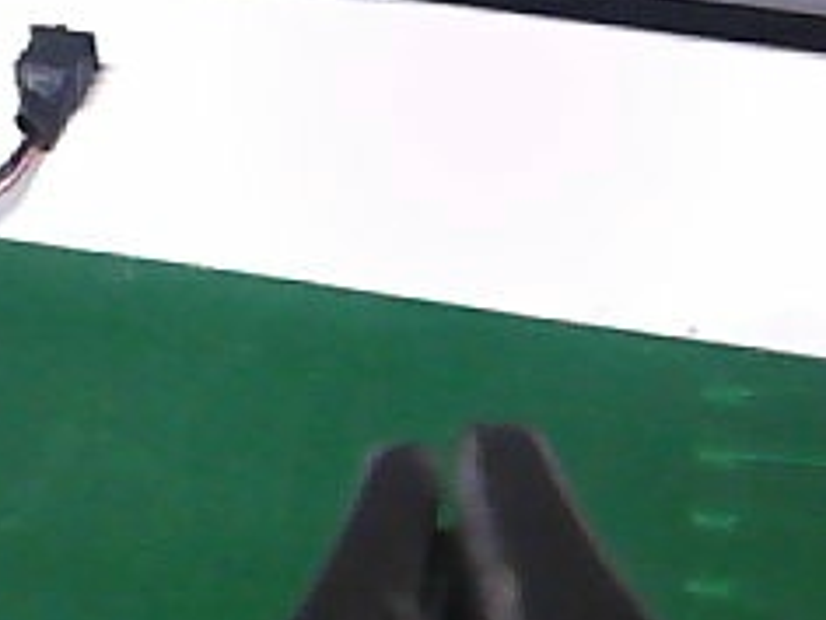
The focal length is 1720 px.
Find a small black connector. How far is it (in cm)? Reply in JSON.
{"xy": [54, 71], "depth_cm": 51.3}
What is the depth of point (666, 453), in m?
0.354
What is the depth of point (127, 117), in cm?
51.8
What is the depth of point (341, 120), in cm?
51.8
